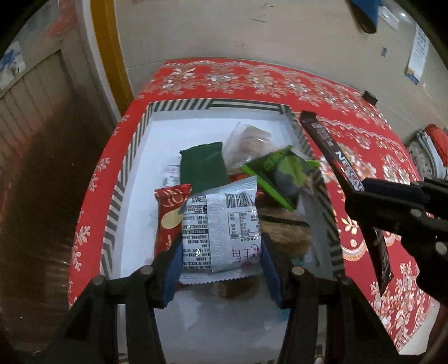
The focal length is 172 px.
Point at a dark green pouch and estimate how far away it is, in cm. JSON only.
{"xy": [203, 168], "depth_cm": 17.6}
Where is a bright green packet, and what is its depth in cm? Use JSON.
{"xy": [283, 174], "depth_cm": 14.3}
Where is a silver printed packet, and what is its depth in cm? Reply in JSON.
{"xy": [221, 224], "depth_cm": 10.9}
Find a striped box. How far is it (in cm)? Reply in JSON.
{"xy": [131, 156], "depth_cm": 18.4}
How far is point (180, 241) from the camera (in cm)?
10.4
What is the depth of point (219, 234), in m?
0.11
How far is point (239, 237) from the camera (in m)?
0.11
